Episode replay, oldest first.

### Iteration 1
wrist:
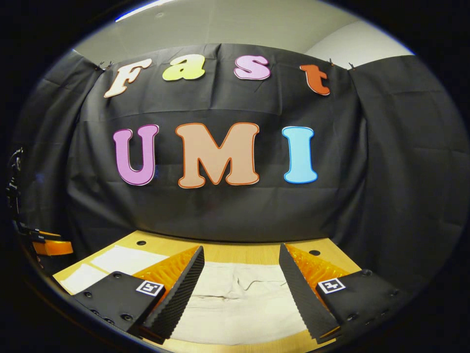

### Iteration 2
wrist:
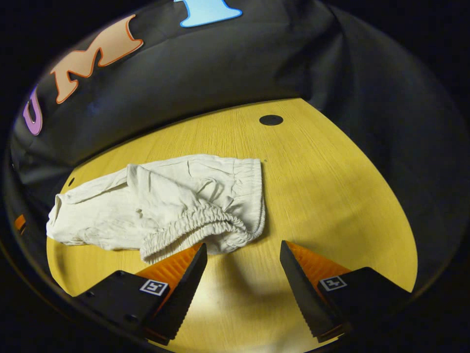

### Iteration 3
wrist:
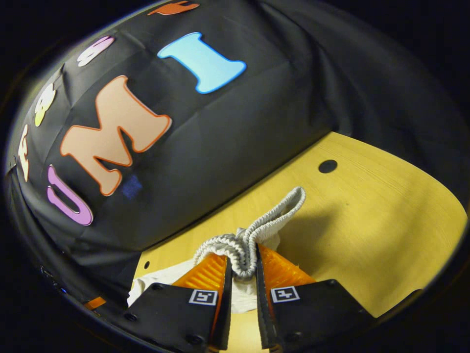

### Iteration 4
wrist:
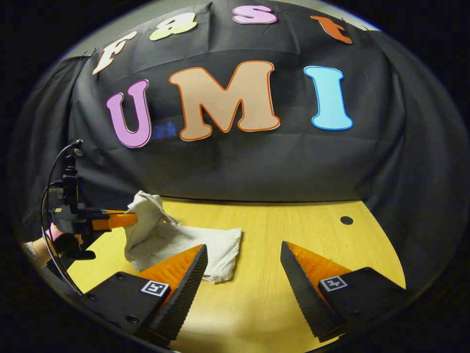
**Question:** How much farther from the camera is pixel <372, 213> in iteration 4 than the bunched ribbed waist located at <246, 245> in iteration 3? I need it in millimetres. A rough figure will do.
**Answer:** 450 mm

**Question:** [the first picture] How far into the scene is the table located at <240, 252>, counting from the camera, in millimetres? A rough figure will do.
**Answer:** Roughly 644 mm

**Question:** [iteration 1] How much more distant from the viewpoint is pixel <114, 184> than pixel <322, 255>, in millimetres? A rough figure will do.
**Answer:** Roughly 127 mm

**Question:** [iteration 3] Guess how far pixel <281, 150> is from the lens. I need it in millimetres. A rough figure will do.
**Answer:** Roughly 502 mm

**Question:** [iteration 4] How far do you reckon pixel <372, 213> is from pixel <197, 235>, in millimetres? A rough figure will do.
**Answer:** Roughly 860 mm

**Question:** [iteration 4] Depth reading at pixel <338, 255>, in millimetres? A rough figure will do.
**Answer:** Roughly 363 mm

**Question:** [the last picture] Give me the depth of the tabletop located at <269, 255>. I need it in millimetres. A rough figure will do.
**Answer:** Roughly 426 mm

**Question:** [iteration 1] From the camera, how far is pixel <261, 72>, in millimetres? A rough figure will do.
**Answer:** Roughly 683 mm

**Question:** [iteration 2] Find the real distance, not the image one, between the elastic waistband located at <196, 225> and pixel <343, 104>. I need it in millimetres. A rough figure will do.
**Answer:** Roughly 691 mm

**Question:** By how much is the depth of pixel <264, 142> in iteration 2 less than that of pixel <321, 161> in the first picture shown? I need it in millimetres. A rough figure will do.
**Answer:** 410 mm

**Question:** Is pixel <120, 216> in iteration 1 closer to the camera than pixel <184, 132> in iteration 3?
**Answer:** No

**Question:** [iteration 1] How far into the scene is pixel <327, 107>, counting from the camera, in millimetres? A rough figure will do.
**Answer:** Roughly 710 mm

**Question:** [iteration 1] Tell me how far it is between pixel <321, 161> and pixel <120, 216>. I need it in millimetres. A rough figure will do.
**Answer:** Roughly 1185 mm

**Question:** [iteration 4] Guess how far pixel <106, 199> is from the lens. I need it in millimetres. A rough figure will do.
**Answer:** Roughly 792 mm

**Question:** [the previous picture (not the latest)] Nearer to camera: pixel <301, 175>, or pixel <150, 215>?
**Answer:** Pixel <301, 175>

